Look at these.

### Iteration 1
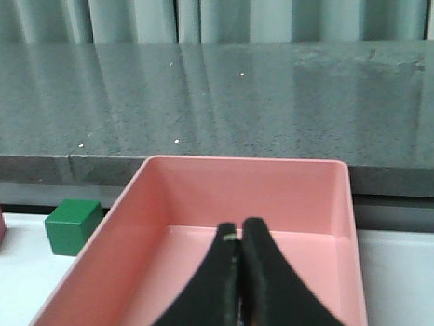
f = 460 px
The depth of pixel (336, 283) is 490 millimeters.
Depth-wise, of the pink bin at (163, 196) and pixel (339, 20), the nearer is the pink bin at (163, 196).

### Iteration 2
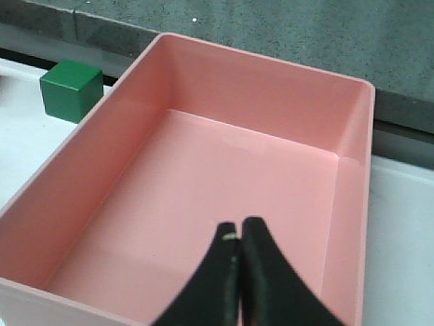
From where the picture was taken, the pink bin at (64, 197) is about 377 millimeters away.
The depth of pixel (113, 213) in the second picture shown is 437 millimeters.
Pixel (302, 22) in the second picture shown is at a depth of 579 millimeters.
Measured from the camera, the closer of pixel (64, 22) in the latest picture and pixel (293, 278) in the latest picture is pixel (293, 278) in the latest picture.
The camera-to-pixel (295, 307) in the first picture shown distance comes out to 76 millimeters.
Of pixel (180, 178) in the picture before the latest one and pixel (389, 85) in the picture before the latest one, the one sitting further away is pixel (389, 85) in the picture before the latest one.
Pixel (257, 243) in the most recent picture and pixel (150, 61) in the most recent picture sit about 404 millimeters from each other.
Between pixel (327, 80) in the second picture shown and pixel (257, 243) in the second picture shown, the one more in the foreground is pixel (257, 243) in the second picture shown.
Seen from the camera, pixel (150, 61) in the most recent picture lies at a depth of 476 millimeters.
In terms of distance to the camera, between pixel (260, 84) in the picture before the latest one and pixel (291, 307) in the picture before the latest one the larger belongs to pixel (260, 84) in the picture before the latest one.
